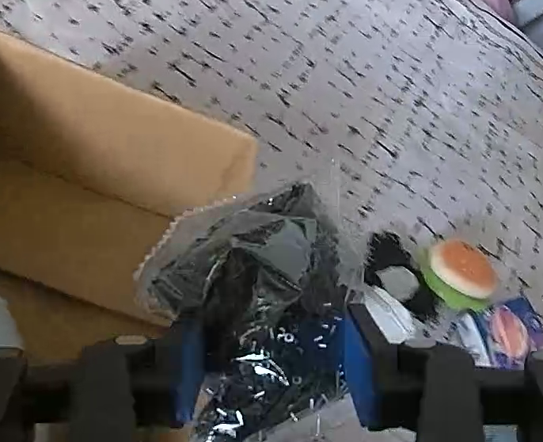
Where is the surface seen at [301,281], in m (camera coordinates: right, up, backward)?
(0.008, -0.015, -0.146)

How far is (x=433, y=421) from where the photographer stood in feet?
0.256

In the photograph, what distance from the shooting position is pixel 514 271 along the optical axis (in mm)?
449

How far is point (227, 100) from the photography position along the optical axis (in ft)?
1.361

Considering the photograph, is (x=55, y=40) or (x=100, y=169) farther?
(x=55, y=40)

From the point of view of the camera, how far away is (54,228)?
30.4cm

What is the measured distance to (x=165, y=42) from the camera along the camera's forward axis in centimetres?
41.8

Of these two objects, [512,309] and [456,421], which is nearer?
[456,421]

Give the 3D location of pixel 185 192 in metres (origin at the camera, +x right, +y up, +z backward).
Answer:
(-0.046, 0.015, -0.317)

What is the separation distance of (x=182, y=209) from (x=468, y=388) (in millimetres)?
260

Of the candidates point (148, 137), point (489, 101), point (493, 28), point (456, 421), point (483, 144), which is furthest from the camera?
point (493, 28)

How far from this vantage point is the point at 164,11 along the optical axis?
43.5cm

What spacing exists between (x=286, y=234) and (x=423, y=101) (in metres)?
0.418

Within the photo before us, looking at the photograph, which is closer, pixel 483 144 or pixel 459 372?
pixel 459 372

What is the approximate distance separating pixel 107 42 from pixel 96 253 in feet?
0.556

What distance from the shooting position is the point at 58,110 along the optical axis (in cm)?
27.8

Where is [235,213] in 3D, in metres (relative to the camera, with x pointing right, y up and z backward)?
(-0.009, 0.002, -0.152)

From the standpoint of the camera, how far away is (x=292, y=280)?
0.146m

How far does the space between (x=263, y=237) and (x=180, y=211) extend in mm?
188

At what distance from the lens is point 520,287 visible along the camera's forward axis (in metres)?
0.444

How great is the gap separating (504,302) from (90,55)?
34.1cm

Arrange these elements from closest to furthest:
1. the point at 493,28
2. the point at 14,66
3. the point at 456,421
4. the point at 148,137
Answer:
the point at 456,421
the point at 14,66
the point at 148,137
the point at 493,28

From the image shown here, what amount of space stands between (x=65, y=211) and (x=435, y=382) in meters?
0.264
